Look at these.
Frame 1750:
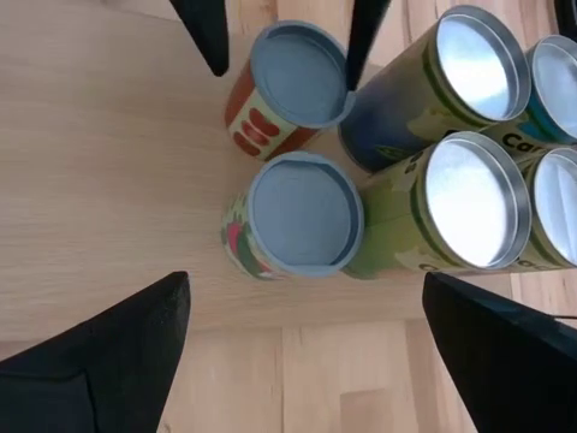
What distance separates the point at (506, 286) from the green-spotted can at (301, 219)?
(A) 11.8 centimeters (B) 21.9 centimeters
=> (B)
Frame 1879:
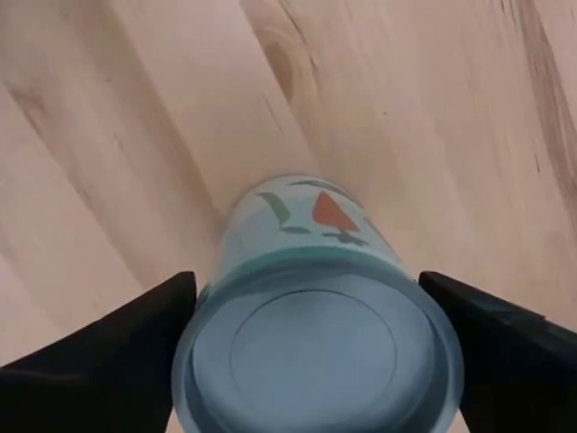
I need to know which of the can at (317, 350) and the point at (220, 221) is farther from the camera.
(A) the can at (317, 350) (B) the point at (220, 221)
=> (B)
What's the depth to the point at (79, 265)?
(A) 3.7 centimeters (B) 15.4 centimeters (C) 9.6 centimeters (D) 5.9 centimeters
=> (B)
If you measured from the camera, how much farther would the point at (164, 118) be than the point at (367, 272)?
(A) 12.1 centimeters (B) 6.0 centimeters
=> (B)
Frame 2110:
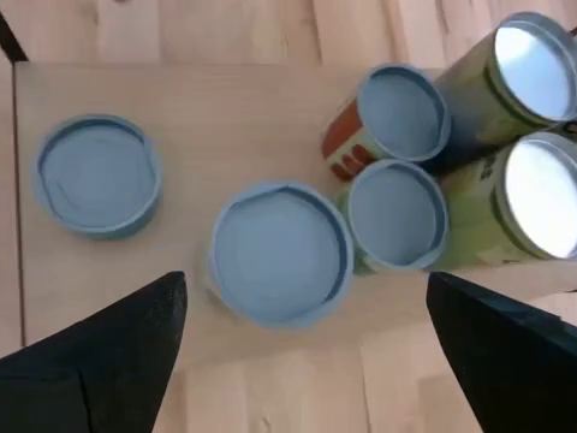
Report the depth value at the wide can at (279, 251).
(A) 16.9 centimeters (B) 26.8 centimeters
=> (A)
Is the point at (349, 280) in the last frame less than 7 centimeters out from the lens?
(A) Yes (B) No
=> (B)
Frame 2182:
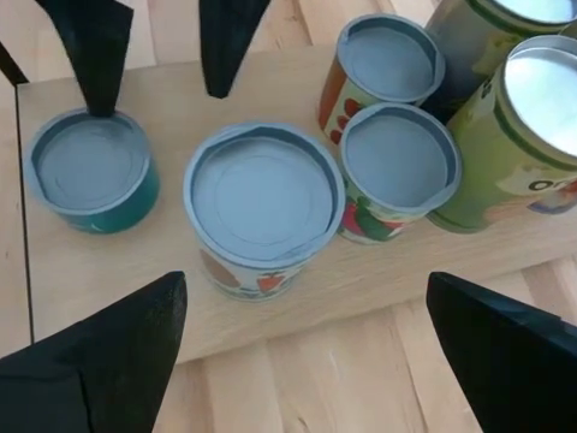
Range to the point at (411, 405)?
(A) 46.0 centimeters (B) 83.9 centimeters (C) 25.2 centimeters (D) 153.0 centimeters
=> (C)
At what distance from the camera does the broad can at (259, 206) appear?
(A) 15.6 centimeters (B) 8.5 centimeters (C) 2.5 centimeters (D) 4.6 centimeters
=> (A)
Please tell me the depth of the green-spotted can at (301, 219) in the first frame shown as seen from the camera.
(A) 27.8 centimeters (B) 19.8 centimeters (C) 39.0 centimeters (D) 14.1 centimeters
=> (B)
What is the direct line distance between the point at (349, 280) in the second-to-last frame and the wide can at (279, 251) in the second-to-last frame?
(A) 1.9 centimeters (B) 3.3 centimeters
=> (B)
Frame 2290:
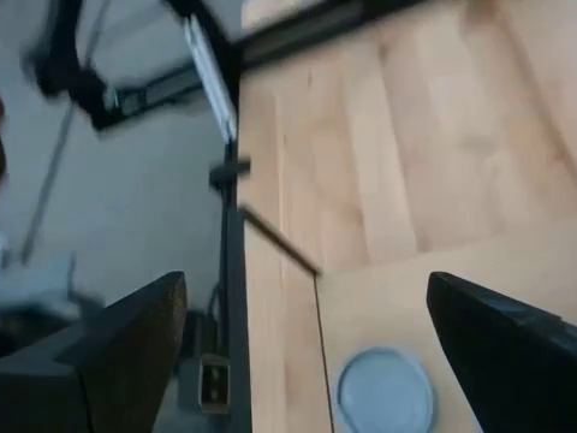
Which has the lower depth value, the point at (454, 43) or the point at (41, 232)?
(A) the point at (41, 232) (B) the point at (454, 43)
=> (B)
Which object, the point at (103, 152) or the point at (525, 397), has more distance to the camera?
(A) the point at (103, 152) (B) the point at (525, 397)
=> (A)
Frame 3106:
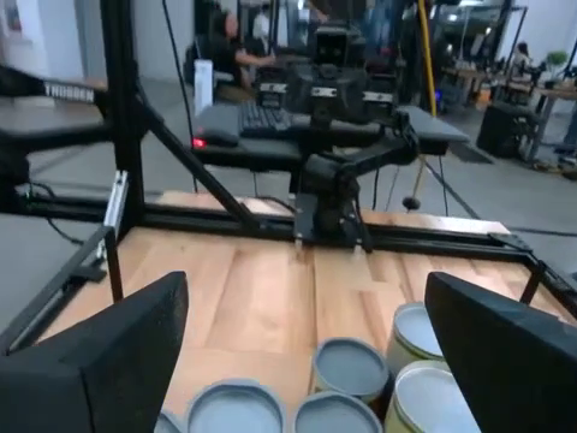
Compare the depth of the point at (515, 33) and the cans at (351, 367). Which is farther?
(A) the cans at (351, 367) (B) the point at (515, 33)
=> (B)
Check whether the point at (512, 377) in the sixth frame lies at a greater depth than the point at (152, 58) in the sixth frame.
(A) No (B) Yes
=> (A)
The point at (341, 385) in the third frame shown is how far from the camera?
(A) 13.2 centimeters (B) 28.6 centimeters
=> (B)
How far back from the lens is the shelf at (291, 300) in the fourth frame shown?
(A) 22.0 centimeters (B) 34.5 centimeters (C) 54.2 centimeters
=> (A)
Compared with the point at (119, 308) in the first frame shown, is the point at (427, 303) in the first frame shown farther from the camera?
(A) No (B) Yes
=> (B)
